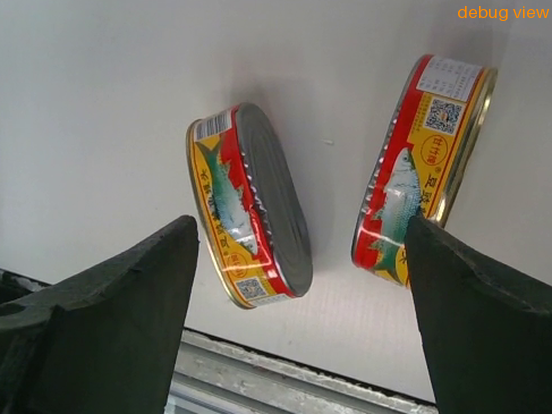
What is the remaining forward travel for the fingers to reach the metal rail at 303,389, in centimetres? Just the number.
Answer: 0.5
